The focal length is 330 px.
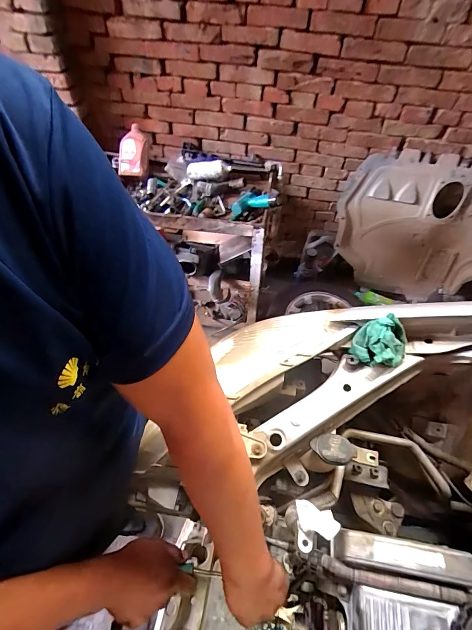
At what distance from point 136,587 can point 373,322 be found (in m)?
0.51

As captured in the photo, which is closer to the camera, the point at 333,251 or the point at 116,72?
the point at 116,72

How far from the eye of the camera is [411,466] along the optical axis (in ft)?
2.07

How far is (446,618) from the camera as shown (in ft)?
1.28

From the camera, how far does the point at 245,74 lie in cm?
132.7

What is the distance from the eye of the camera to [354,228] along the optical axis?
68.38 inches

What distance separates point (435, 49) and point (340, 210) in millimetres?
707

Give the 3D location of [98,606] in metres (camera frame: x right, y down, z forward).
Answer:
(-0.177, 0.374, 0.416)

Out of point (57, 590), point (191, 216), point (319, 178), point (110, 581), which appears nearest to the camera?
point (57, 590)

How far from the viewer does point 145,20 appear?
1.23 m

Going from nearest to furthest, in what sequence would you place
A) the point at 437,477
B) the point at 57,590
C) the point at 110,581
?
the point at 57,590
the point at 110,581
the point at 437,477

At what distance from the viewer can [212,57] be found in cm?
131.5

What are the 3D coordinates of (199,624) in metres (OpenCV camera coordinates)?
(-0.085, 0.708, 0.740)

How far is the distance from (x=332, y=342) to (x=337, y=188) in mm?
1384

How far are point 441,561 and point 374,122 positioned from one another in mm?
1561

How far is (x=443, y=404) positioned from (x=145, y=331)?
0.59 m

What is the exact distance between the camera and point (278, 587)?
0.45 m

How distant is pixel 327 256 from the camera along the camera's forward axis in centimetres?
183.0

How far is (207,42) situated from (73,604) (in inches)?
64.95

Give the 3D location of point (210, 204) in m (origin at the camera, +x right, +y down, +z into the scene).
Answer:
(-0.099, -0.436, 1.283)

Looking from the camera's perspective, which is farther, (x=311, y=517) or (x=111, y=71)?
(x=111, y=71)

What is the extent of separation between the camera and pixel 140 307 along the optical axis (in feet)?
0.87
